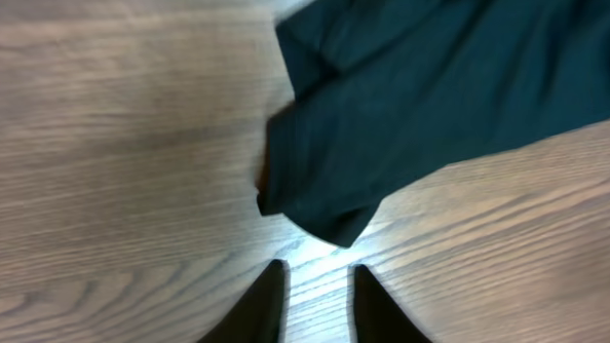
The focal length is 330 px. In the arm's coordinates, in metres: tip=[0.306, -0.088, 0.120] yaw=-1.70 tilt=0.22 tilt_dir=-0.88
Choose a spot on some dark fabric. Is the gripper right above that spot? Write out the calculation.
Dark fabric: pixel (453, 66)
Going straight down, the gripper lands at: (291, 160)
Error right in the image: about 0.097 m
Error up in the image: about 0.056 m
Image right, in the arm's axes = (cos(yaw), sin(yaw)) = (cos(-1.70), sin(-1.70)) = (-0.129, -0.992)
Image up, in the arm's axes = (-sin(yaw), cos(yaw)) = (0.992, -0.129)
Move = error right * image right + error up * image up = 0.097 * (-0.129, -0.992) + 0.056 * (0.992, -0.129) = (0.043, -0.103) m
New position = tip + move = (0.306, -0.088) + (0.043, -0.103) = (0.349, -0.191) m
Length of the move = sqrt(0.043^2 + (-0.103)^2) = 0.112 m
Lined up (within 0.02 m)? 0.112 >= 0.02, so no
